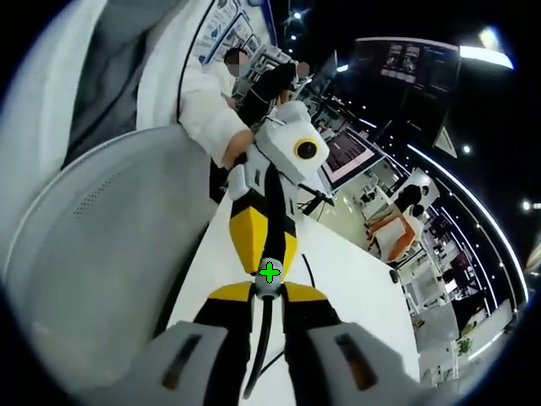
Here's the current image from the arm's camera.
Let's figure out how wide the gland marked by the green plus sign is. approximately 19 millimetres
